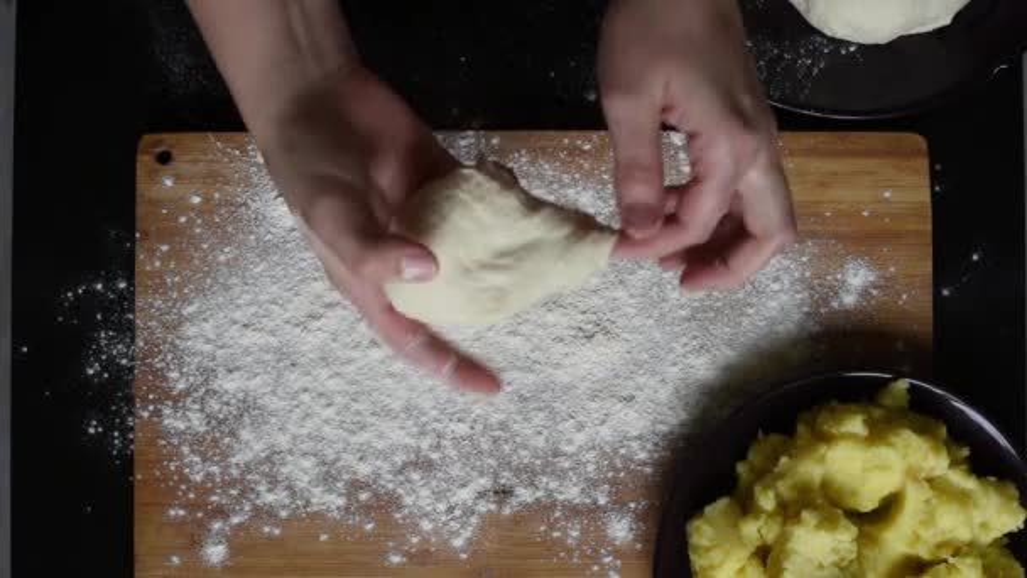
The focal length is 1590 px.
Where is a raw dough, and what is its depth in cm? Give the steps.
Location: (494, 249)
Endpoints: (385, 286), (615, 235)
Apparent span = sqrt((615 - 385)**2 + (286 - 235)**2) = 236 px
Real span ~ 11.5 cm
Depth = focal length * real span / apparent span = 1590 * 11.5 / 236 = 77.5 cm
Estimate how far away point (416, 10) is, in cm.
96.7
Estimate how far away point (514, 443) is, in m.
0.949
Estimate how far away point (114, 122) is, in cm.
97.0
